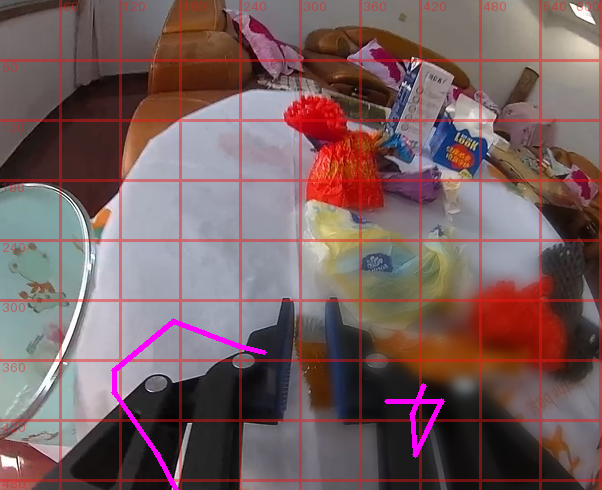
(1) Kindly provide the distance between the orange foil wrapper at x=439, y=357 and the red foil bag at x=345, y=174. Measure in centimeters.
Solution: Approx. 13.7 centimetres.
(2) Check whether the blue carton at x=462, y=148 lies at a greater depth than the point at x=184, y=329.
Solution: Yes.
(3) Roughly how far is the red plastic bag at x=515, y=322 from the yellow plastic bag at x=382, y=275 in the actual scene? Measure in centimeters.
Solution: Approx. 8.9 centimetres.
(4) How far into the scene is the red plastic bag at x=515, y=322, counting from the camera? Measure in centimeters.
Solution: Approx. 12.5 centimetres.
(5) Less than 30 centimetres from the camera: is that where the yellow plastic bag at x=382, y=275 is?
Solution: Yes.
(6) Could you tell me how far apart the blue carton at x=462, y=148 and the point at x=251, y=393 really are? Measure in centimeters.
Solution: Approx. 41.5 centimetres.
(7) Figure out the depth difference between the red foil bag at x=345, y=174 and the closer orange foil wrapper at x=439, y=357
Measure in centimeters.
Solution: Approx. 8.0 centimetres.
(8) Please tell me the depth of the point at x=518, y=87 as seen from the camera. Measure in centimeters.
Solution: Approx. 292.0 centimetres.
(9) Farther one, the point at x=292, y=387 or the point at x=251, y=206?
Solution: The point at x=251, y=206.
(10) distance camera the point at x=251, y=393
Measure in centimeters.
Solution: Approx. 6.8 centimetres.
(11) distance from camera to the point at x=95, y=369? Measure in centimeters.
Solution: Approx. 9.9 centimetres.
